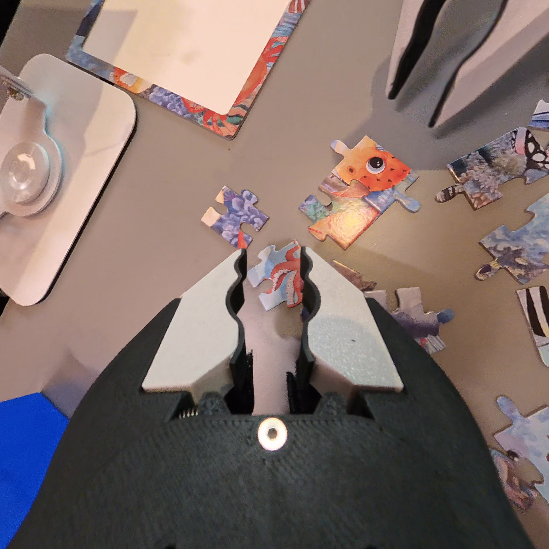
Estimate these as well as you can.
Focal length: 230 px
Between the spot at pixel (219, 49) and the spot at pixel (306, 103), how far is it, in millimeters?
Somewhere around 94 mm.
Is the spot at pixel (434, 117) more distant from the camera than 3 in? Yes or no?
Yes
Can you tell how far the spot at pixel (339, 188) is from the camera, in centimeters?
16.6 cm from the camera.
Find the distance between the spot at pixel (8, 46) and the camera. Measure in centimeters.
It's about 25.6 cm away.
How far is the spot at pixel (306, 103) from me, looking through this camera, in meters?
I'd say 0.175 m.
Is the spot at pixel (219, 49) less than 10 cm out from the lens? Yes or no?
No
